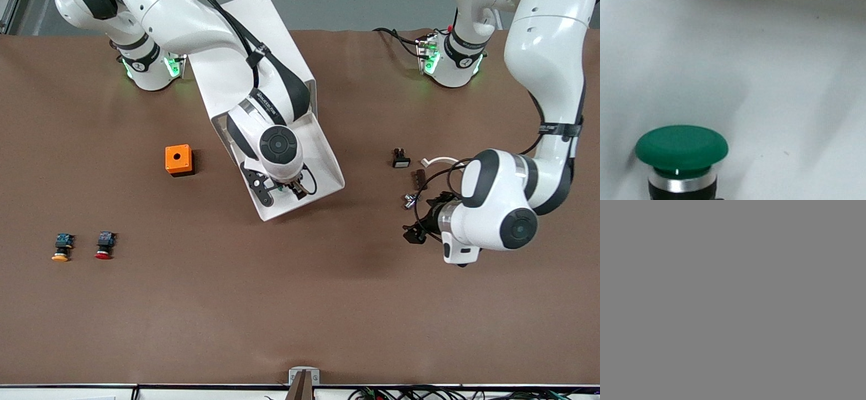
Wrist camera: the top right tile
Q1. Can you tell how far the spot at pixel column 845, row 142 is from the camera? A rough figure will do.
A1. Around 20 centimetres.

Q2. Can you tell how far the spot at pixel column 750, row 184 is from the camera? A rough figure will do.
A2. Around 20 centimetres.

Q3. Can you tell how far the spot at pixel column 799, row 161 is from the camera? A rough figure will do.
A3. Around 20 centimetres.

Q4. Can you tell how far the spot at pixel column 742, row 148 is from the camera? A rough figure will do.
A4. Around 19 centimetres.

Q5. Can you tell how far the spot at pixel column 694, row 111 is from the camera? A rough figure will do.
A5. Around 18 centimetres.

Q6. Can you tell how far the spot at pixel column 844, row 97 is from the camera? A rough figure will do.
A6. Around 20 centimetres.

